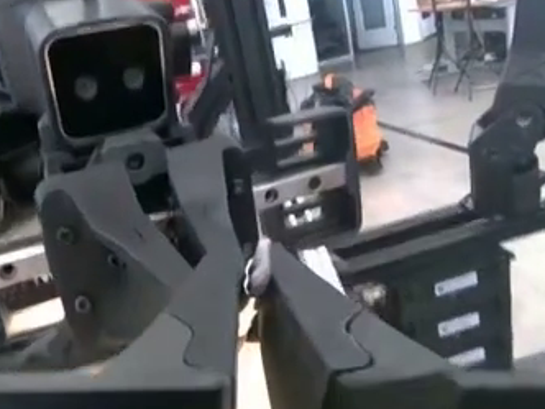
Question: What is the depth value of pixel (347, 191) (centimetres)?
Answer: about 22.8cm

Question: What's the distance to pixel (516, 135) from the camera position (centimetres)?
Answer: about 54.5cm

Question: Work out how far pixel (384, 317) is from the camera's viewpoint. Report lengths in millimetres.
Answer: about 537mm

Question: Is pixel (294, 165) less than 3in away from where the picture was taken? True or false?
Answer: false

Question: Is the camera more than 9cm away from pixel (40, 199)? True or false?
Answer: true

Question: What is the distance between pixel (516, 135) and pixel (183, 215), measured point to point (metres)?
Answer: about 0.465m

